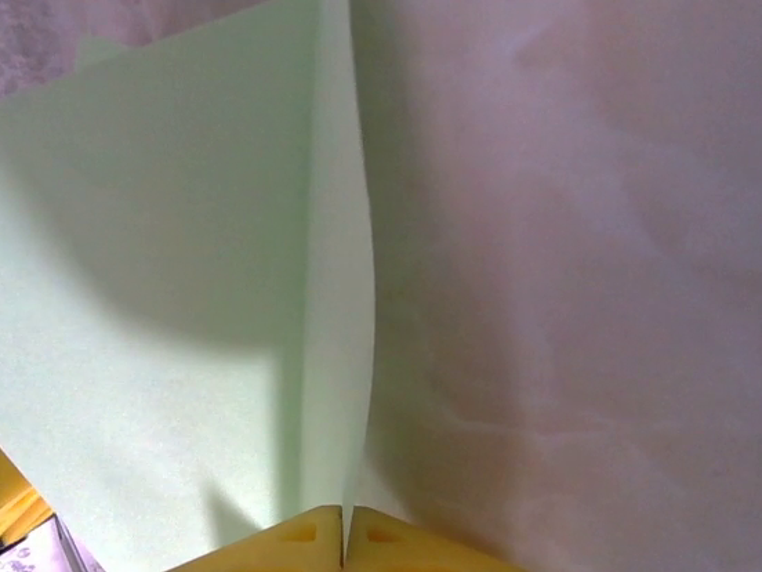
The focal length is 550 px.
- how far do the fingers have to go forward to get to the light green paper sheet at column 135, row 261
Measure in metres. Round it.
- 0.03 metres forward.
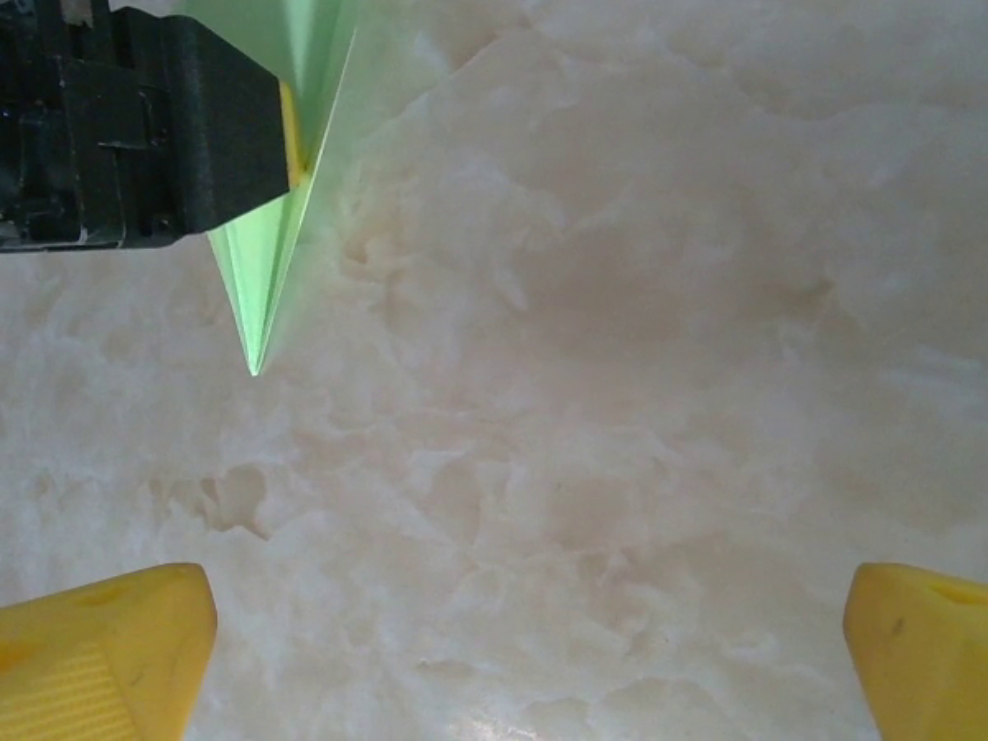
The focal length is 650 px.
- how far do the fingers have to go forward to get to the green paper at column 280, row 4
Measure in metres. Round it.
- 0.21 metres forward.
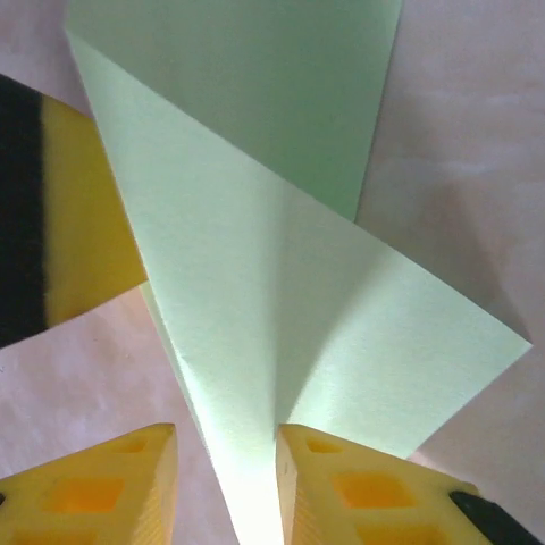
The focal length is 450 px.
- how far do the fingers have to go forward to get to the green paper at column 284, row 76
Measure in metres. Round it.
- 0.04 metres forward.
